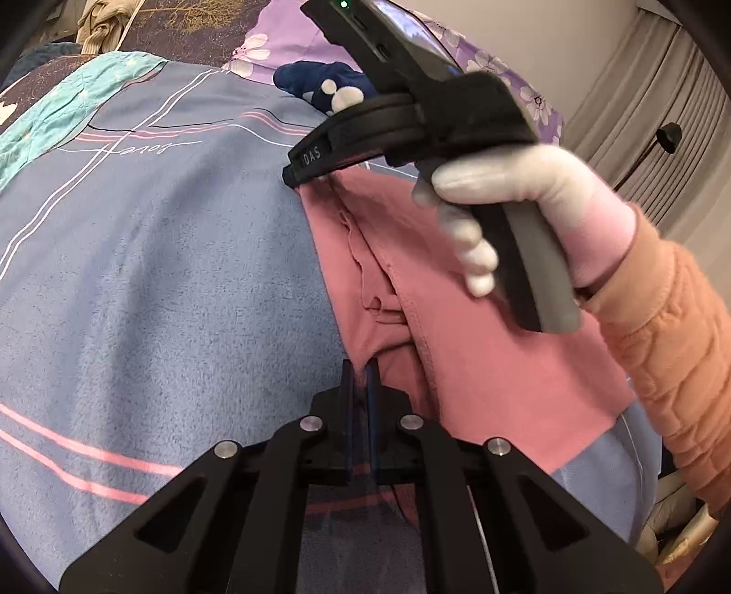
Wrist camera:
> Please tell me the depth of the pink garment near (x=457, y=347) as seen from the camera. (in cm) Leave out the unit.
13
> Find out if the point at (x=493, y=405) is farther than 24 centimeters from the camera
no
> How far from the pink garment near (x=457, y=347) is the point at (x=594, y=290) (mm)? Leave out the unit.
77
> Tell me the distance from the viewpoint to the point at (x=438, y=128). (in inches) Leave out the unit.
3
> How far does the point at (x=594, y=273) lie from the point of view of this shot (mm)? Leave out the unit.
97
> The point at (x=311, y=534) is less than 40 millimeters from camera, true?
no
